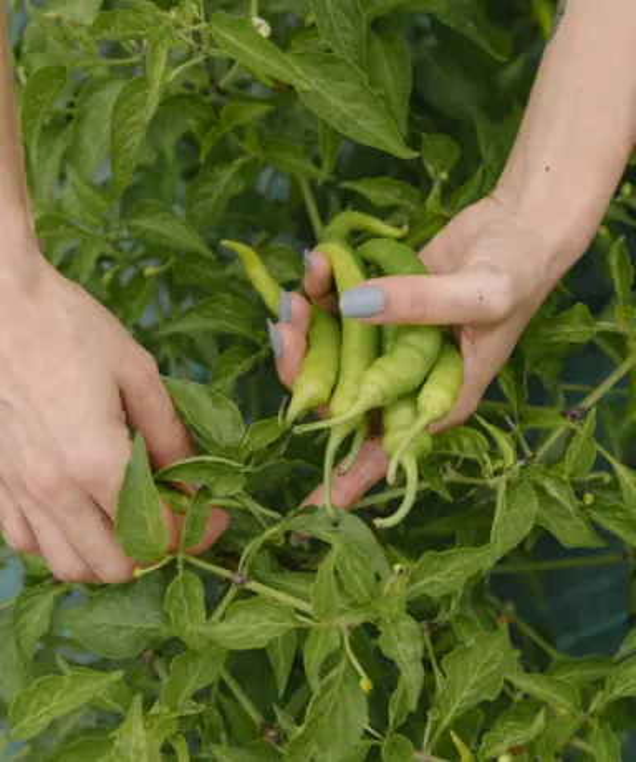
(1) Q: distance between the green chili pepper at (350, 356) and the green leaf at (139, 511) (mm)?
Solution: 107mm
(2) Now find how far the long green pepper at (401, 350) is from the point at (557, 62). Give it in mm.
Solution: 148mm
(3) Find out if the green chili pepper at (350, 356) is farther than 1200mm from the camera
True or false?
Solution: False
